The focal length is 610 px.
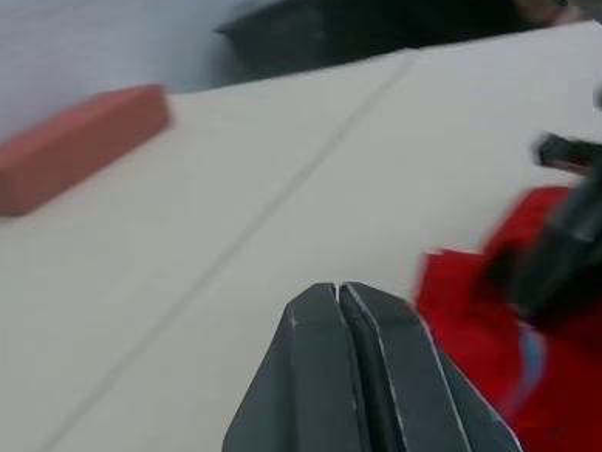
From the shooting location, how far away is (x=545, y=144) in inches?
10.14

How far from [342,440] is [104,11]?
2.697ft

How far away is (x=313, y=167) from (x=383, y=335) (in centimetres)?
41.0

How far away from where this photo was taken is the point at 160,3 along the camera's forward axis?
840 millimetres

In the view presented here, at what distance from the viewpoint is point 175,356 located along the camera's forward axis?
0.954 feet

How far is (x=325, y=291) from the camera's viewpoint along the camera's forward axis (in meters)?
0.091

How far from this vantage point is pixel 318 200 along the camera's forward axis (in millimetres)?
419

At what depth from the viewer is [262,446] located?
2.53 inches

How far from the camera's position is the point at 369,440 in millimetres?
63

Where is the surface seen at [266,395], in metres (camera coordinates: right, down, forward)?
(-0.004, 0.020, 0.070)

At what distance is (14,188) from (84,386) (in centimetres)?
35.7

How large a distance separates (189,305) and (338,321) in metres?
0.265

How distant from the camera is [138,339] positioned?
1.027 ft

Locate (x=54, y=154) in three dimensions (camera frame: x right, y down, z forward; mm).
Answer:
(-244, -71, 594)

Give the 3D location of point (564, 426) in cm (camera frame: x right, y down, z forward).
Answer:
(7.5, 5.7, 17.5)

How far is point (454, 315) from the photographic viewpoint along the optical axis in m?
0.232

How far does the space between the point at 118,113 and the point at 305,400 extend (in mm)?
642

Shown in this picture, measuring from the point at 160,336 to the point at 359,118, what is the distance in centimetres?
33.3
